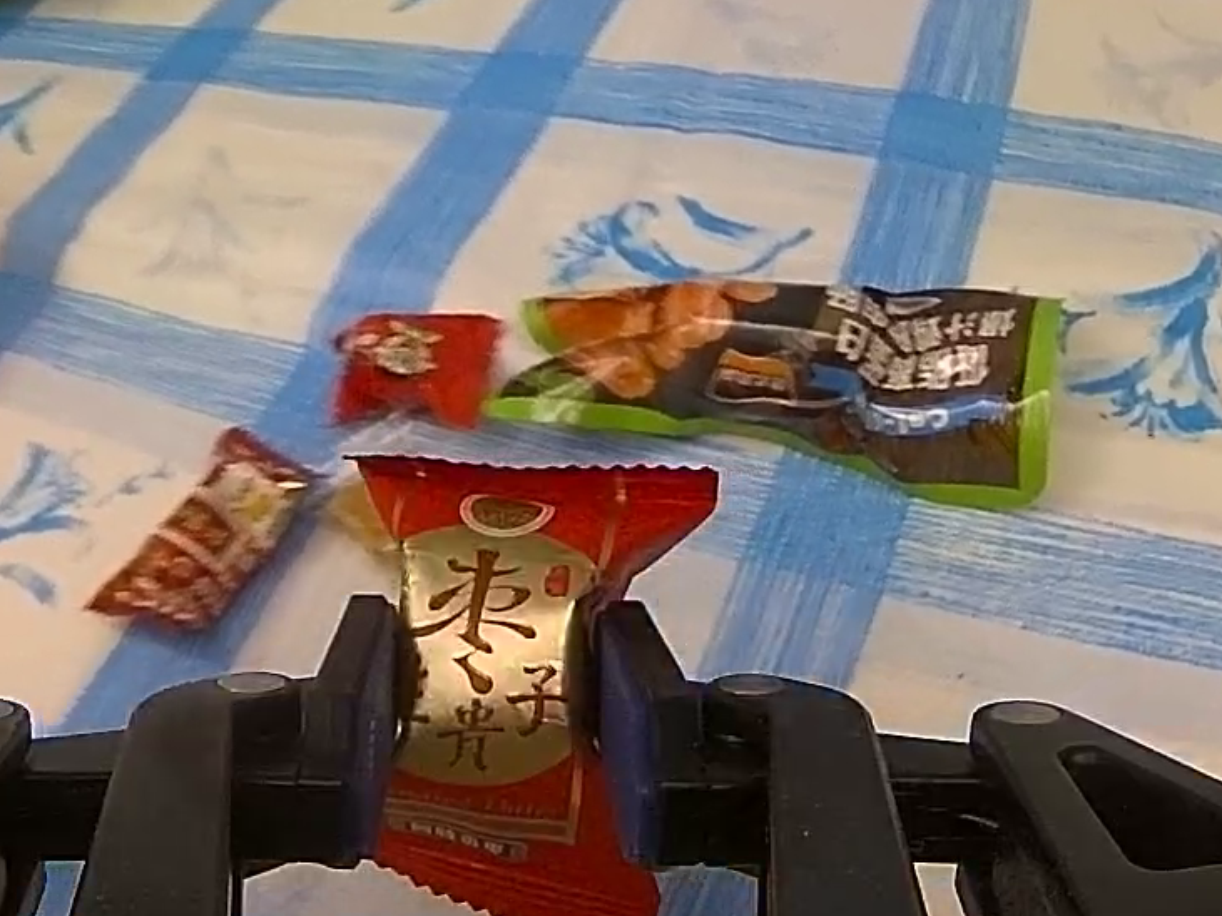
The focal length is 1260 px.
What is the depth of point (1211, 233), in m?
0.247
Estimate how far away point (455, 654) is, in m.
0.132
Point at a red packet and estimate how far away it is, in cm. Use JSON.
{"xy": [520, 679], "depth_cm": 12.9}
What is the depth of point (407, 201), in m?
0.316
